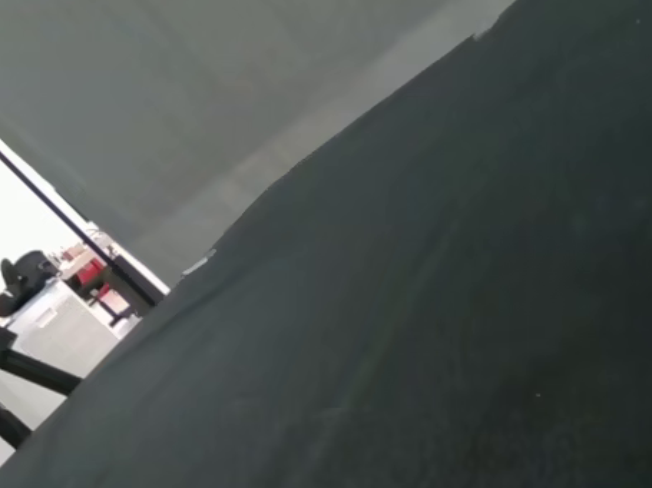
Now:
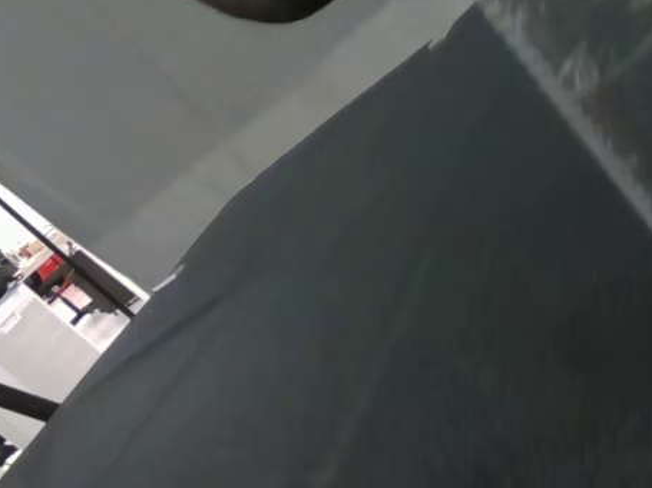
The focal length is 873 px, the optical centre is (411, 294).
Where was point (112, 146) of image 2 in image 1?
[156, 146]
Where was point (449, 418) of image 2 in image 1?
[476, 344]
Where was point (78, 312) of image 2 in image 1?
[115, 316]
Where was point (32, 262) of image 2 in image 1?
[72, 265]
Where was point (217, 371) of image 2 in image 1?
[237, 332]
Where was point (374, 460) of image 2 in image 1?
[392, 391]
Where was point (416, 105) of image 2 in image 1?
[459, 85]
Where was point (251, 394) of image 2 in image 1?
[270, 347]
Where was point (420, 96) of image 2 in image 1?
[464, 77]
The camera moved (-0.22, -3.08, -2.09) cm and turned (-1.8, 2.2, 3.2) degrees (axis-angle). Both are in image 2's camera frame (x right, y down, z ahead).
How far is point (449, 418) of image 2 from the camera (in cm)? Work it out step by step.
Match in image 1: (476, 344)
Lens distortion: small
Corrected for the turn = (476, 344) rotated by (1.8, -2.2, -3.2) degrees = (444, 314)
Disparity in y = 314 − 418 = -104 px
Pixels from centre = 314 − 294 = 20 px
Depth = (focal length × move down − pixels from centre × move ahead) / disparity = (873 × (-3.08) − 20 × (-2.09)) / (-104) = (-2688.84 − (-41.8)) / (-104) = -2647.04 / (-104) = 25.5 cm
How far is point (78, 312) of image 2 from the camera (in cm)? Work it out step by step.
Match in image 1: (115, 316)
Lens distortion: small
Corrected for the turn = (115, 316) rotated by (1.8, -2.2, -3.2) degrees = (78, 306)
Disparity in y = 306 − 312 = -6 px, too small to triangulate
Depth ≈ 721.0 cm
